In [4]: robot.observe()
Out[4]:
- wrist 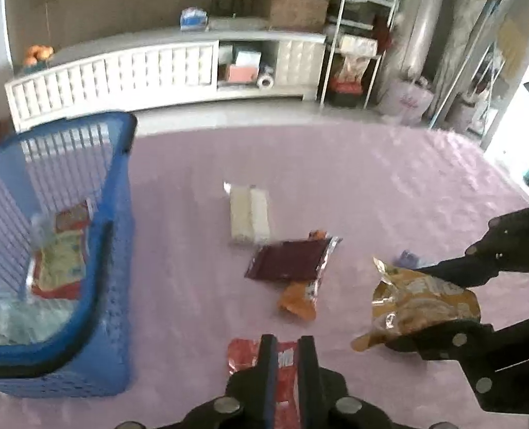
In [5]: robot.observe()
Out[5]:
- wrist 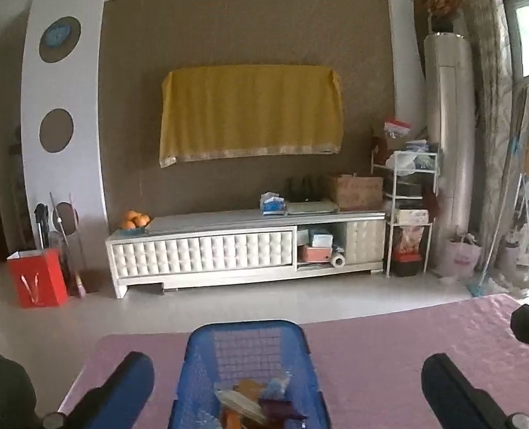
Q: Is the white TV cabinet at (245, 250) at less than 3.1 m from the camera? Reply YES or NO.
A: YES
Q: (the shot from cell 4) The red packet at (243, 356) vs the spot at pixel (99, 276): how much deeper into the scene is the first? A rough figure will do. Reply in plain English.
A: The depth gap between the spot at pixel (99, 276) and the farther red packet at (243, 356) is 0.10 m.
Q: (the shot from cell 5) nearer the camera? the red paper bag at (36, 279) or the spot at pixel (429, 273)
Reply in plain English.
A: Of the red paper bag at (36, 279) and the spot at pixel (429, 273), the one in front from the camera's view is the red paper bag at (36, 279).
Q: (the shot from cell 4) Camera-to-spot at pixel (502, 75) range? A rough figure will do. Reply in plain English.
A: The spot at pixel (502, 75) lies at roughly 1.90 m from the camera.
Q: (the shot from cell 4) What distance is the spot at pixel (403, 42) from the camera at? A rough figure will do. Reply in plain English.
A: The spot at pixel (403, 42) has a depth from the camera of 1.56 m.
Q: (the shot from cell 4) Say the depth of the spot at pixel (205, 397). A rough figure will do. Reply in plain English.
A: The estimated depth of the spot at pixel (205, 397) from the camera is 0.21 m.
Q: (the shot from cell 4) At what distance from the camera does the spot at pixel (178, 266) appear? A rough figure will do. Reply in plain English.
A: The estimated depth of the spot at pixel (178, 266) from the camera is 0.31 m.
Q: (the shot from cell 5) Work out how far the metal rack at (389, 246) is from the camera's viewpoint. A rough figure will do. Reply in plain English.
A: In camera coordinates, the metal rack at (389, 246) has a depth of 1.92 m.
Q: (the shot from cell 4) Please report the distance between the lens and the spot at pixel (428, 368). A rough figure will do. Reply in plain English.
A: Seen from the camera, the spot at pixel (428, 368) lies at a depth of 0.24 m.
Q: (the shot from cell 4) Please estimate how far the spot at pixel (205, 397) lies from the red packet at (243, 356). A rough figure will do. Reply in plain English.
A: The spot at pixel (205, 397) and the red packet at (243, 356) are 0.05 m apart.
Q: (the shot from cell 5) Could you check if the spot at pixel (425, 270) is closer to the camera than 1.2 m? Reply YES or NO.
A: NO
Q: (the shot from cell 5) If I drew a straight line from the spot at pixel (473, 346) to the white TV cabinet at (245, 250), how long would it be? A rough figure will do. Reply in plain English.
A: The white TV cabinet at (245, 250) lies at a distance from the spot at pixel (473, 346) of about 1.42 m.
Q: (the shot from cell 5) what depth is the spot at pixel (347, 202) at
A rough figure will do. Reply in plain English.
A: As far as I can tell, the spot at pixel (347, 202) is 1.92 m from the camera.
